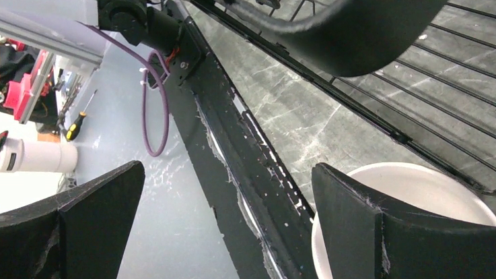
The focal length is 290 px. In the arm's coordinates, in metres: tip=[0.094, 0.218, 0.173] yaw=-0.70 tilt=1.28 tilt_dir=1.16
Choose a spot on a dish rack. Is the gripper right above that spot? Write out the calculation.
Dish rack: pixel (438, 99)
Where the gripper would land: (358, 190)
Error right in the picture ≈ 0.075 m
Error up in the picture ≈ 0.068 m
Picture right, in the arm's axes = (cos(yaw), sin(yaw)) = (cos(-0.70), sin(-0.70)) = (0.765, -0.644)
Picture up, in the arm's axes = (-sin(yaw), cos(yaw)) = (0.644, 0.765)
Move = error right × picture right + error up × picture up = 0.075 × (0.765, -0.644) + 0.068 × (0.644, 0.765) = (0.101, 0.004) m
Goal = tip + move = (0.094, 0.218) + (0.101, 0.004) = (0.195, 0.222) m
Distance to move = √(0.101² + 0.004²) = 0.101 m
Lined up (within 0.02 m)? 0.101 ≥ 0.02, so no
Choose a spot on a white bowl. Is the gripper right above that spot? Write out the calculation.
White bowl: pixel (416, 184)
Where the gripper would land: (358, 190)
Error right in the picture ≈ 0.060 m
Error up in the picture ≈ -0.004 m
Picture right, in the arm's axes = (cos(yaw), sin(yaw)) = (cos(-0.70), sin(-0.70)) = (0.765, -0.644)
Picture up, in the arm's axes = (-sin(yaw), cos(yaw)) = (0.644, 0.765)
Move = error right × picture right + error up × picture up = 0.060 × (0.765, -0.644) + (-0.004) × (0.644, 0.765) = (0.043, -0.042) m
Goal = tip + move = (0.094, 0.218) + (0.043, -0.042) = (0.137, 0.176) m
Distance to move = √(0.043² + (-0.042)²) = 0.060 m
Lined up (within 0.02 m)? 0.060 ≥ 0.02, so no
